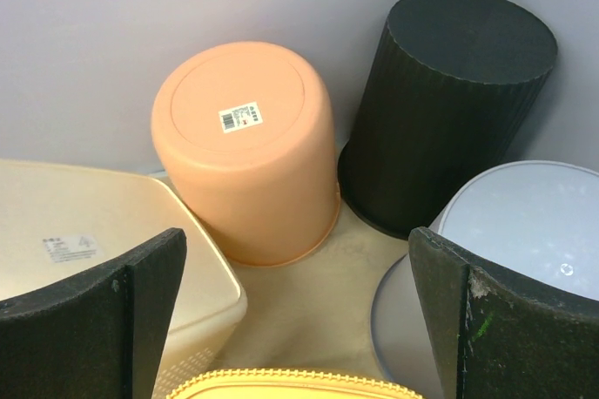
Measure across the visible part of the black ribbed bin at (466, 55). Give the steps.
Actual size: about 18.5 cm
Opposite edges: (370, 74), (506, 149)
Size in pixels = sqrt((506 - 370)^2 + (149 - 74)^2) = 155 px
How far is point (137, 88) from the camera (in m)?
0.526
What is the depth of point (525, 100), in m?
0.389
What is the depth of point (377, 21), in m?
0.495
